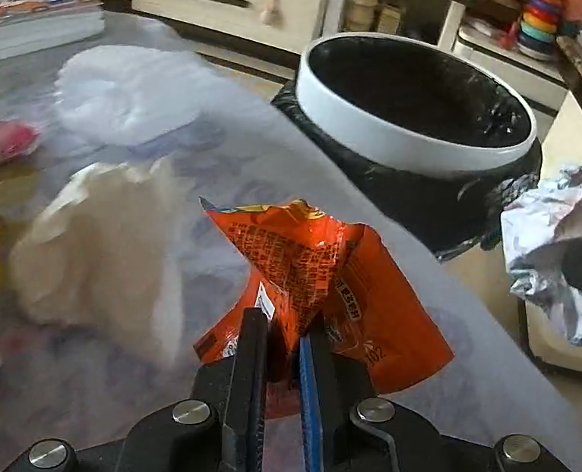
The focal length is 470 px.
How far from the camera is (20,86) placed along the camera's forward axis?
288 mm

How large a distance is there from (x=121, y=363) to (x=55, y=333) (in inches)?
1.18

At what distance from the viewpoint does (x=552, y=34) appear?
46.59 inches

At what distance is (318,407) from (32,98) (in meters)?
0.293

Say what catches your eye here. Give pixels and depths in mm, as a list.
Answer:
- bin [419, 138]: 305 mm
- bench [199, 153]: 266 mm
- wrapper [321, 282]: 120 mm

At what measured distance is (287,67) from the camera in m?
1.361

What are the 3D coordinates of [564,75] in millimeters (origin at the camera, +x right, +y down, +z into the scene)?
(724, -412, 1058)

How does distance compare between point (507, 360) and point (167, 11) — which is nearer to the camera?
point (507, 360)

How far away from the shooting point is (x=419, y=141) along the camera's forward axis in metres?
0.307

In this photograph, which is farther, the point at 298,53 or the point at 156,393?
the point at 298,53

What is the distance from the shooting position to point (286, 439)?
161 millimetres

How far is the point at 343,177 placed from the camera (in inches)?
10.77

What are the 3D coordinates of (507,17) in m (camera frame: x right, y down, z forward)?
(0.620, -0.611, 1.152)

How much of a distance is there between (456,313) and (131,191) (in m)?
0.156

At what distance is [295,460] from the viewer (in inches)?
6.14

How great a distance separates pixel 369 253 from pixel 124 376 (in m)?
0.103

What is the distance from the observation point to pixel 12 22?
308 millimetres

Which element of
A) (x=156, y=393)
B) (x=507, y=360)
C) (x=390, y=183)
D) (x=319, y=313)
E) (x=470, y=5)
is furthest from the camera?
(x=470, y=5)
